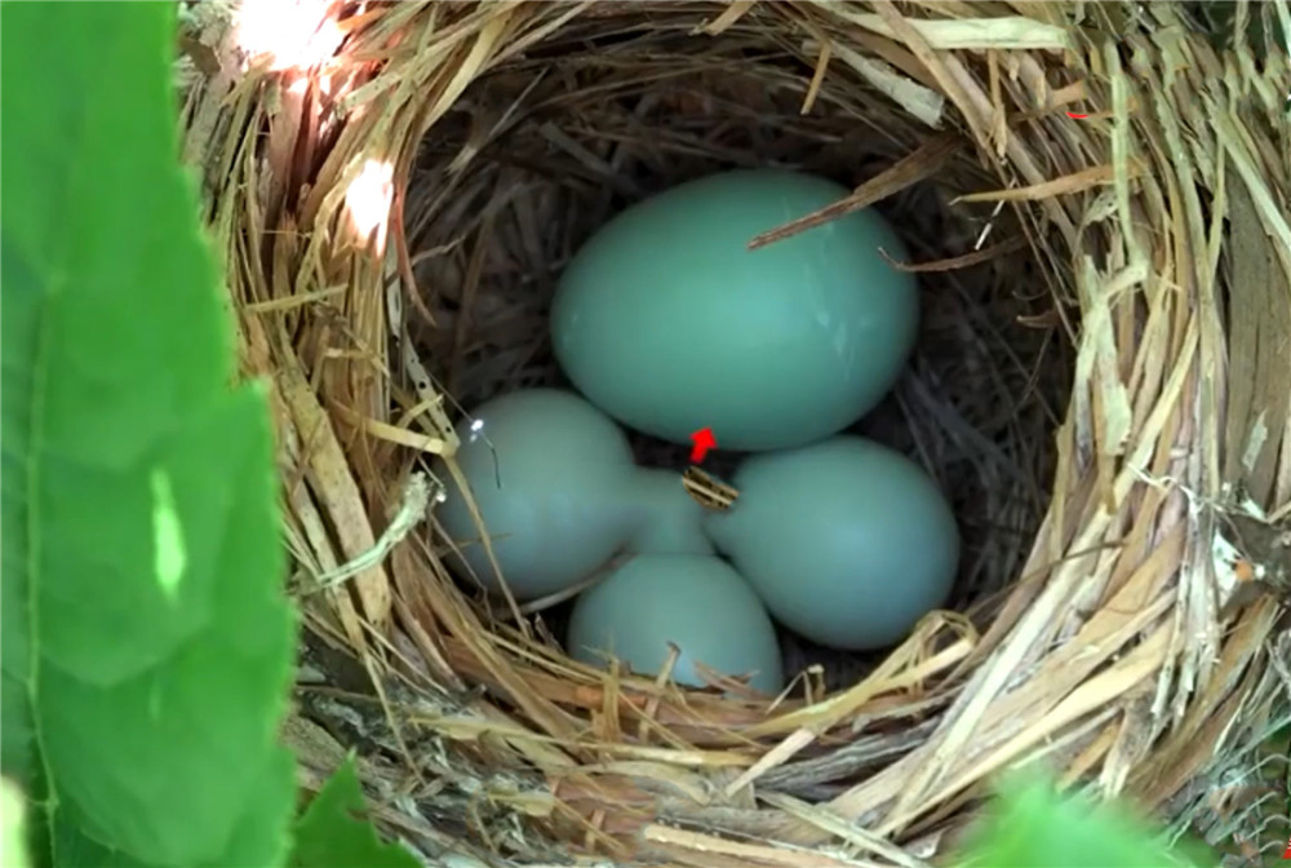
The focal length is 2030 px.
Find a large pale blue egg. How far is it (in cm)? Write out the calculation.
Location: (737, 314)
Opposite edges: (551, 319), (915, 306)
Apparent size = √((915 - 551)² + (319 - 306)²) = 364 px
Real size ≈ 3.3 cm
Depth = focal length × real size / apparent size = 2030 × 3.3 / 364 = 18.4 cm
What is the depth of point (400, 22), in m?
0.162
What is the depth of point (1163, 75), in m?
0.162
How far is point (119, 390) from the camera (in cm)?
9.7
